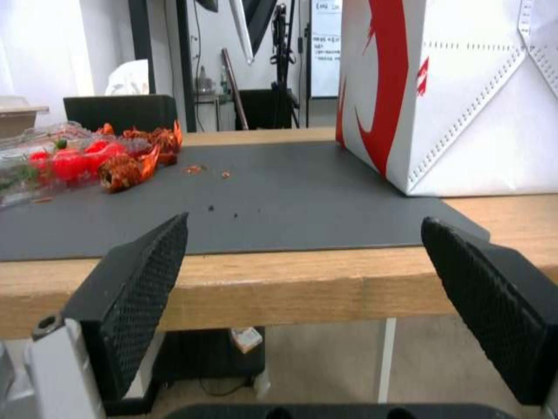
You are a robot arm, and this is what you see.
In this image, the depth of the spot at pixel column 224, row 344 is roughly 46 in.
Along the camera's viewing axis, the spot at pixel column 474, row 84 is 9 in out.
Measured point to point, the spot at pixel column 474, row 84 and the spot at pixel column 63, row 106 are 35 in apart.
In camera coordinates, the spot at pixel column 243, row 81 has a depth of 106 in.
